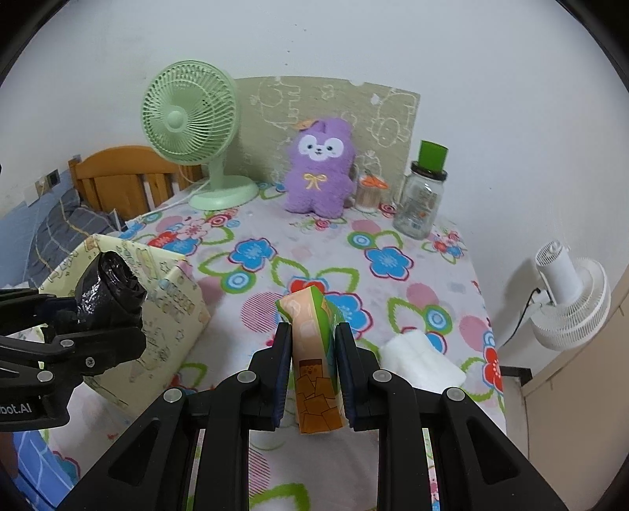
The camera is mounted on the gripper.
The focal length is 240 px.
Operator: How far is the surface at (320, 147) from me, looking through this camera? Answer in a sentence.
Robot: The distance between the lens and the surface at (320, 147) is 17.2 inches.
Operator: Depth to the surface at (151, 204), please. Answer in a sentence.
Robot: The depth of the surface at (151, 204) is 30.0 inches.
Operator: From the camera, how far is the surface at (313, 106)? Answer in a sentence.
Robot: Seen from the camera, the surface at (313, 106) lies at a depth of 18.1 inches.
Operator: What distance separates the surface at (210, 258) from the camera? Answer in a sentence.
Robot: The distance between the lens and the surface at (210, 258) is 14.2 inches.
Operator: Camera-wise, the surface at (186, 217) or the surface at (454, 350), which is closer? Answer in a sentence.
Robot: Between the surface at (186, 217) and the surface at (454, 350), the one that comes first in depth is the surface at (454, 350).
